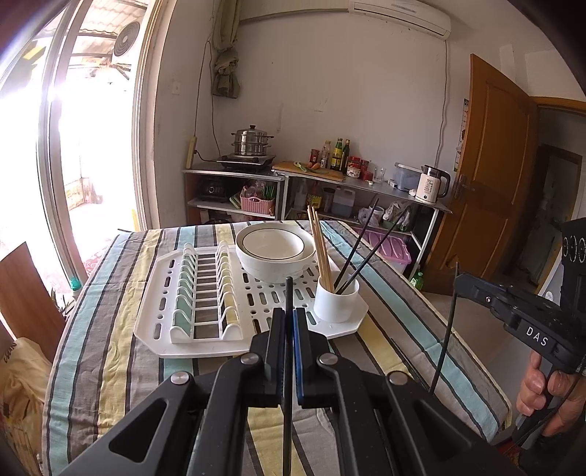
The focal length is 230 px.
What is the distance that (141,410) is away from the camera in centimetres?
4.7

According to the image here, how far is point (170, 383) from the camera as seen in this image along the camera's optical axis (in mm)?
62

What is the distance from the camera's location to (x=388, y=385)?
0.208ft

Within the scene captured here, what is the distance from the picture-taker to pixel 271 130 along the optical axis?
5.275ft

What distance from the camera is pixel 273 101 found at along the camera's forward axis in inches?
58.36

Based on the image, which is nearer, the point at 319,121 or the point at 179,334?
the point at 179,334

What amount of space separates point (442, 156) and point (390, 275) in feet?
5.227

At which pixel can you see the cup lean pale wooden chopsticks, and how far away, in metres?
[319, 249], 0.376 metres

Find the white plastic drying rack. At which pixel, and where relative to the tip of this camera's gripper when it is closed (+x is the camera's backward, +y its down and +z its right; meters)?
(161, 322), offset (-0.176, 0.071, -0.205)

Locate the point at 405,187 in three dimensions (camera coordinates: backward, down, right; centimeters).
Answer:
(-141.4, -49.4, 82.6)

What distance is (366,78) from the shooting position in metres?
1.246

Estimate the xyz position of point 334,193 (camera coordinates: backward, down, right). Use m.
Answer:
(-1.631, -0.471, 0.337)

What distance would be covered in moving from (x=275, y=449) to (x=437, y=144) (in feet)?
6.648

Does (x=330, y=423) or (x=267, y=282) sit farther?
(x=267, y=282)

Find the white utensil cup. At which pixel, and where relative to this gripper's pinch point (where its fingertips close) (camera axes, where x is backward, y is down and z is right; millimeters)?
(335,302), offset (-205, 36, 70)

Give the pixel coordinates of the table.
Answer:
(110, 366)

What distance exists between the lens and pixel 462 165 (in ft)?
3.575

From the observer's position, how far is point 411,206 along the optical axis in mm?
1551

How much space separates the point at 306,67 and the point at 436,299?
214.2 cm

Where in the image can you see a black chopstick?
(288, 293)

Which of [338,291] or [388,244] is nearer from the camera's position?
[338,291]

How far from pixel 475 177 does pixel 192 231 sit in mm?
1718
